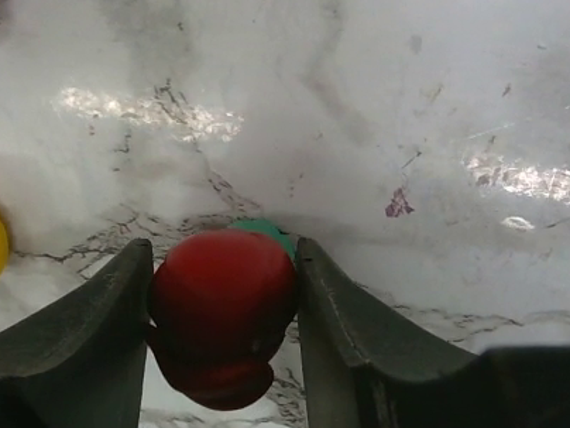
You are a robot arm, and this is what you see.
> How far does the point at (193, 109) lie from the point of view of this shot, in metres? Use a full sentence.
The point at (193, 109) appears at a camera distance of 0.154 metres.
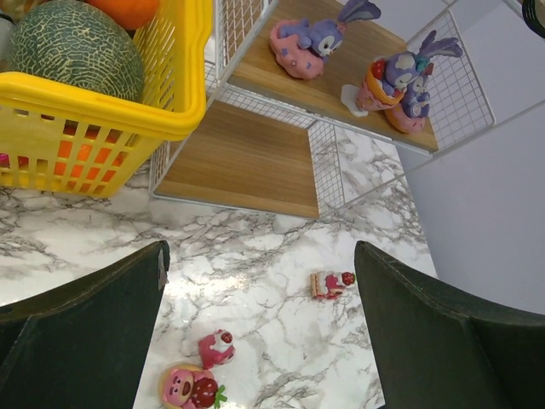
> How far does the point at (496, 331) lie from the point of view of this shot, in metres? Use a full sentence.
The point at (496, 331) appears at a camera distance of 0.055 metres.
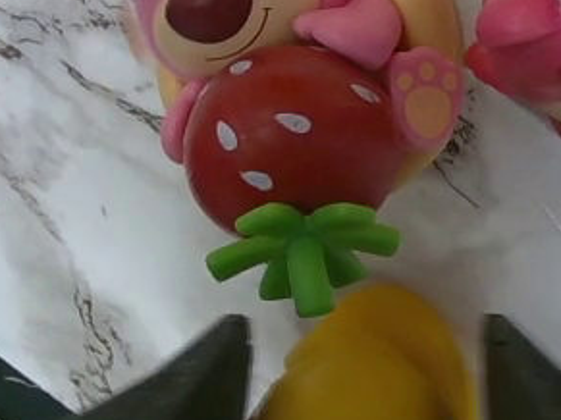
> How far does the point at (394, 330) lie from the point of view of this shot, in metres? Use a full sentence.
The point at (394, 330) appears at a camera distance of 0.140 metres.
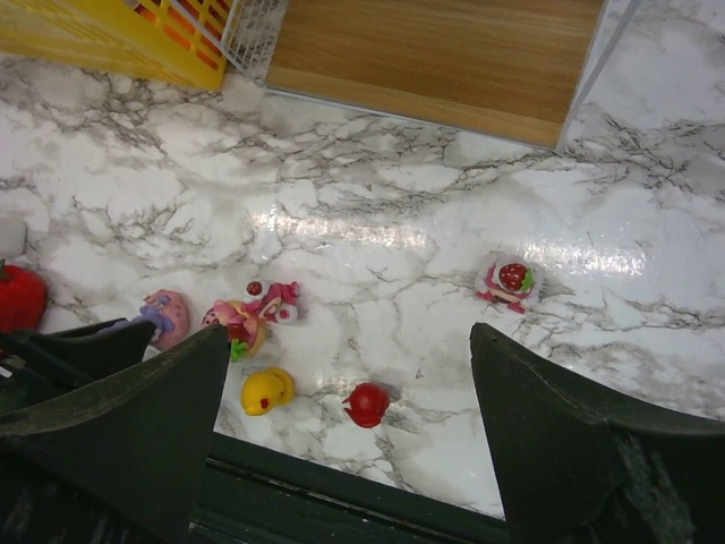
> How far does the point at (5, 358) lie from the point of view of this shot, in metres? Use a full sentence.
The point at (5, 358) appears at a camera distance of 0.305 metres.
